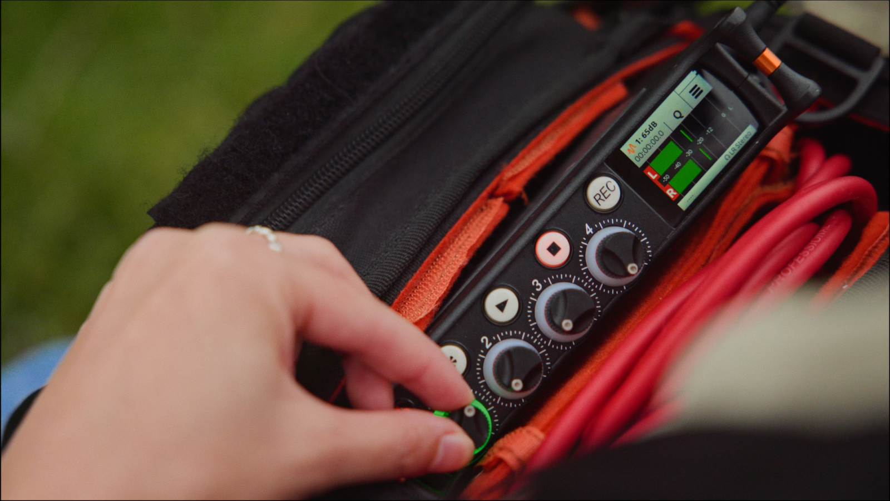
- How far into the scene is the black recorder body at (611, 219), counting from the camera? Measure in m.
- 0.208 m.
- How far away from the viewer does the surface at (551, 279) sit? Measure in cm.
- 20.5 cm.
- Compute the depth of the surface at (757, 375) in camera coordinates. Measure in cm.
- 16.6 cm.
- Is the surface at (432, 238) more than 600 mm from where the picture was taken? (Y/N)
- N.
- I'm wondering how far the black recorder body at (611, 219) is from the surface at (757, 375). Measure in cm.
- 6.2 cm.
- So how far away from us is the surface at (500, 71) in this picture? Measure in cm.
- 27.9 cm.
